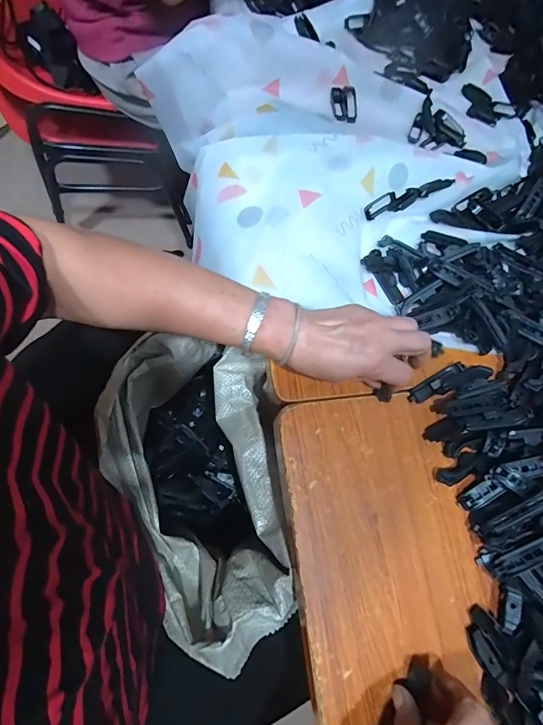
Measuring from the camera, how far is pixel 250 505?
43.6 cm

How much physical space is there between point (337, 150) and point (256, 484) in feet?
1.37

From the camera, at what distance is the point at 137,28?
59.0 centimetres

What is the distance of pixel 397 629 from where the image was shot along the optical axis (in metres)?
0.34

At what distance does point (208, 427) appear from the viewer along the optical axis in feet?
2.08

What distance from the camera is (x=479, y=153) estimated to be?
536mm

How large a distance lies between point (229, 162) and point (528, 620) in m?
0.59

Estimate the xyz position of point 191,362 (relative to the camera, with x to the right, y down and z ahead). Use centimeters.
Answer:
(-10.3, 0.0, 48.1)

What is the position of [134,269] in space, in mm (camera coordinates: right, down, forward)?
(-109, -74, 299)

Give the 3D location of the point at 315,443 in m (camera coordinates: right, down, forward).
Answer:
(0.046, 0.083, 0.385)

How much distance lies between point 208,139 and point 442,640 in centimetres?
62.9

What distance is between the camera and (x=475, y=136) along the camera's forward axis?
557mm

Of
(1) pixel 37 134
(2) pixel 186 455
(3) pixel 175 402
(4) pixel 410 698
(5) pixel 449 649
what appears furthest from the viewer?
(1) pixel 37 134

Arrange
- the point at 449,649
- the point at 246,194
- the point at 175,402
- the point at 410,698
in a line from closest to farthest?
the point at 410,698
the point at 449,649
the point at 246,194
the point at 175,402

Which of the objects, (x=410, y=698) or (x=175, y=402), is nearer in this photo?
(x=410, y=698)

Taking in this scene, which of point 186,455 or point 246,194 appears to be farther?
point 186,455

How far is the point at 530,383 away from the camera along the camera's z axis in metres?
0.41

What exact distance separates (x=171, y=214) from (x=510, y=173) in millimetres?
883

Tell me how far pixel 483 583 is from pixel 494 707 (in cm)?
9.5

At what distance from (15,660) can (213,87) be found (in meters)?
0.61

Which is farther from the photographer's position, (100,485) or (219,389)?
(219,389)

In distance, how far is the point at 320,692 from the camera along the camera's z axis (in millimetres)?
318

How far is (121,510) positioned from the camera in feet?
1.24
